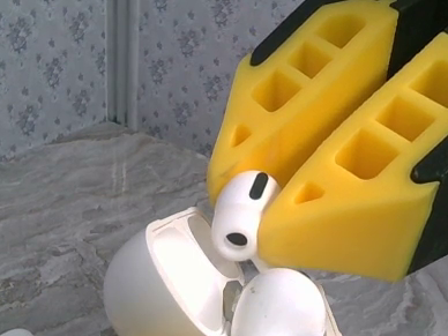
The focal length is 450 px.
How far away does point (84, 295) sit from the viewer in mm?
467

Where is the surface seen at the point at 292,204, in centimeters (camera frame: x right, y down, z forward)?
(1.4, 0.7, 9.0)

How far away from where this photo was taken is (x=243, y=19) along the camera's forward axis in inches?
30.24

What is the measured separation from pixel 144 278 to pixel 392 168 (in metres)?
0.052

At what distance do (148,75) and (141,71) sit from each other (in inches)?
0.66

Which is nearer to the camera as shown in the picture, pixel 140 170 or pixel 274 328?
pixel 274 328

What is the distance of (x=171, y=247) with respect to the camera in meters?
0.079

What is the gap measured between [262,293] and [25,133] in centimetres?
76.1

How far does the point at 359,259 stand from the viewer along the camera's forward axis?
3.82 inches

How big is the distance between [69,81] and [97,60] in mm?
75

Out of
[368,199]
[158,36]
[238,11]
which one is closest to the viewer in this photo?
[368,199]

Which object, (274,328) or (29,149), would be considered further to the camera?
(29,149)

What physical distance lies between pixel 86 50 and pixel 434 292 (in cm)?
67.9

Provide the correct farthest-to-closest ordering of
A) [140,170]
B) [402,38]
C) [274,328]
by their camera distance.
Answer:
[140,170], [402,38], [274,328]

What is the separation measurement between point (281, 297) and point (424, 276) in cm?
56.9

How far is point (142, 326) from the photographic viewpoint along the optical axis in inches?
2.77

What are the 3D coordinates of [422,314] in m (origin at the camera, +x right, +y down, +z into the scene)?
(0.231, 0.170, 0.498)

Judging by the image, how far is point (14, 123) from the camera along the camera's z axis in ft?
2.401

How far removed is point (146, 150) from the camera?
78.5 centimetres

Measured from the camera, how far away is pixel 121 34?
86.1 centimetres

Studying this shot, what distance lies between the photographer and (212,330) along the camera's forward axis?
68 millimetres

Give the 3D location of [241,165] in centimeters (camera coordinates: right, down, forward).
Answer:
(0.4, 0.0, 10.4)
